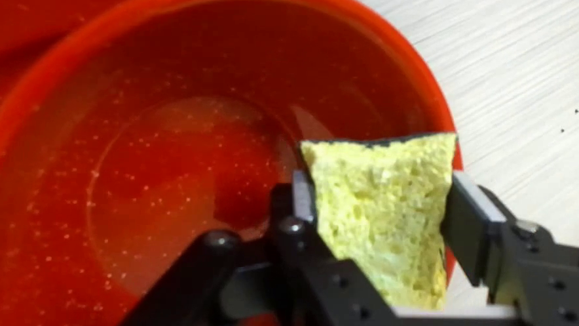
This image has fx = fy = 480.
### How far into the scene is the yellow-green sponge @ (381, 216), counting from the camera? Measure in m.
0.155 metres.

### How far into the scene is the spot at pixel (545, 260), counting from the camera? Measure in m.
0.112 metres.

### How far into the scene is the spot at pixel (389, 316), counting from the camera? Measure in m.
0.089 metres.

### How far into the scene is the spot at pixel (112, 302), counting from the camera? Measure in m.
0.175 metres.

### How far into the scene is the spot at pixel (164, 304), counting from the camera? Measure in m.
0.097 metres.

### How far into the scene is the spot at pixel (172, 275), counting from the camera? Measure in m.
0.107 metres.

